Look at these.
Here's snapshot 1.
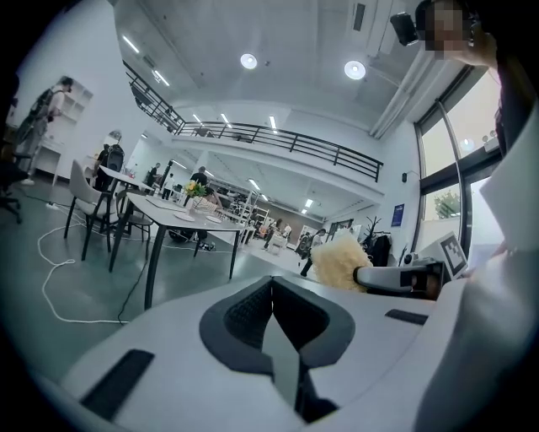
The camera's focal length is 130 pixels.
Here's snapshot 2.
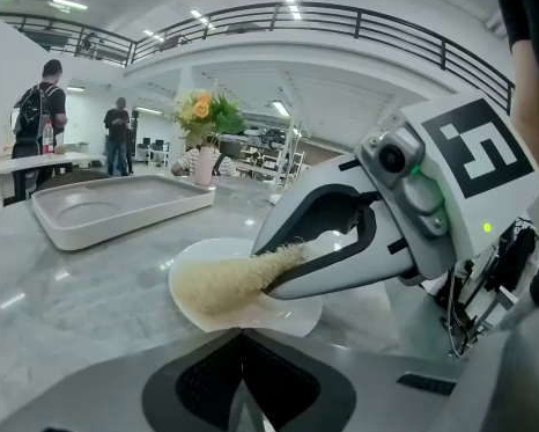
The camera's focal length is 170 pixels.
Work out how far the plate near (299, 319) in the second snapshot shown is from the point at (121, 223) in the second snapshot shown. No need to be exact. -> 0.2 meters
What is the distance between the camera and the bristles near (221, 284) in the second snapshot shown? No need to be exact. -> 0.1 meters
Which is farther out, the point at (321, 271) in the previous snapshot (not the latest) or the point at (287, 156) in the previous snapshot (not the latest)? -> the point at (287, 156) in the previous snapshot (not the latest)
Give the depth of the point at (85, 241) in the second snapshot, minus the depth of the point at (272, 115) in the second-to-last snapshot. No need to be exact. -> -4.4 meters
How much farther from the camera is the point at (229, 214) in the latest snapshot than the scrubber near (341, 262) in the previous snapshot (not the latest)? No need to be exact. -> 0.2 meters
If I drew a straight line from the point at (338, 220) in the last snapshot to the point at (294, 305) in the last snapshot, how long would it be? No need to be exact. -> 0.1 meters
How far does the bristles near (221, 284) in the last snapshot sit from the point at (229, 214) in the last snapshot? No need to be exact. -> 0.3 meters
